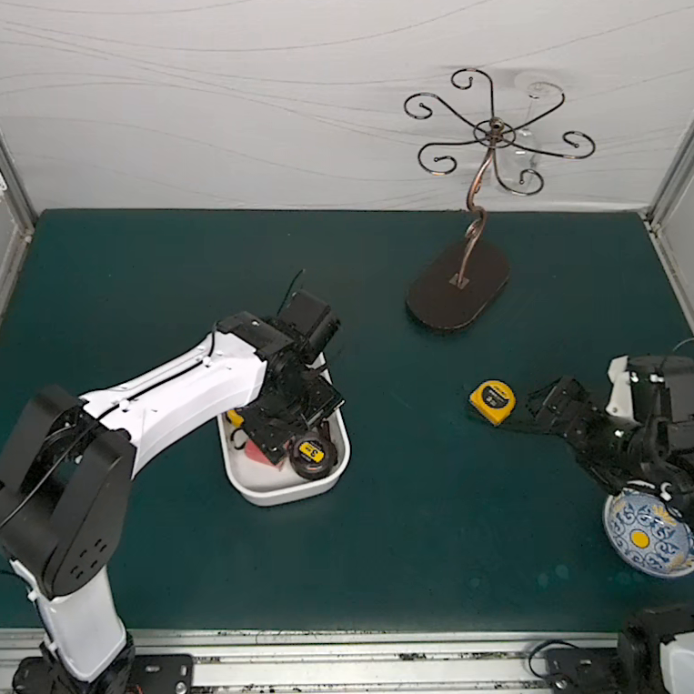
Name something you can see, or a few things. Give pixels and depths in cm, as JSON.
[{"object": "large yellow tape measure", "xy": [492, 398], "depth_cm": 96.9}, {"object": "black metal jewelry stand", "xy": [458, 289], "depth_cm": 111.0}]
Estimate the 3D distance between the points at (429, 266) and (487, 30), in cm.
38.2
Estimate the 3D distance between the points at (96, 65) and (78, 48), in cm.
3.7
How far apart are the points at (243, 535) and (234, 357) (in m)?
0.360
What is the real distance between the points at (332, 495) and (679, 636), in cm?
41.5
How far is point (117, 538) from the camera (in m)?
0.498
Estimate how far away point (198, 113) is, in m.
1.088
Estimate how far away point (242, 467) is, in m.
0.913
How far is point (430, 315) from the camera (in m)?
1.082
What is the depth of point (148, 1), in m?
0.949
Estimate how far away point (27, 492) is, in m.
0.485
